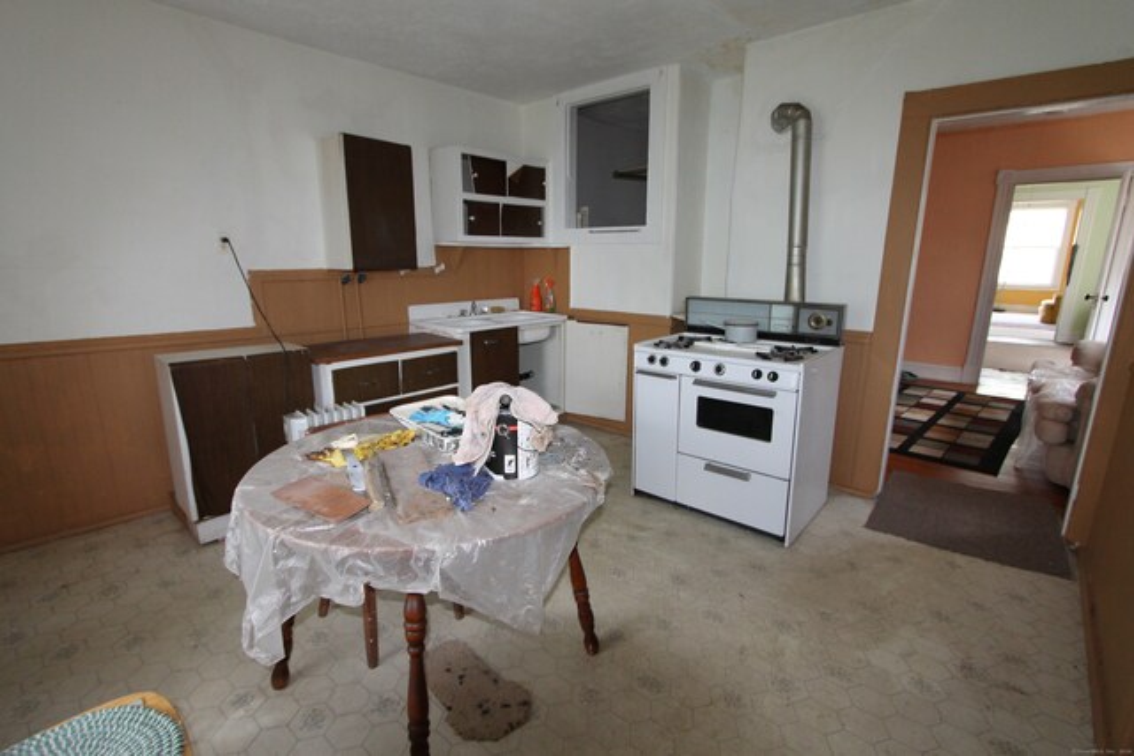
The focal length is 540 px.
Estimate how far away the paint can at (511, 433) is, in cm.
157.2
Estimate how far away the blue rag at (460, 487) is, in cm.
148.3
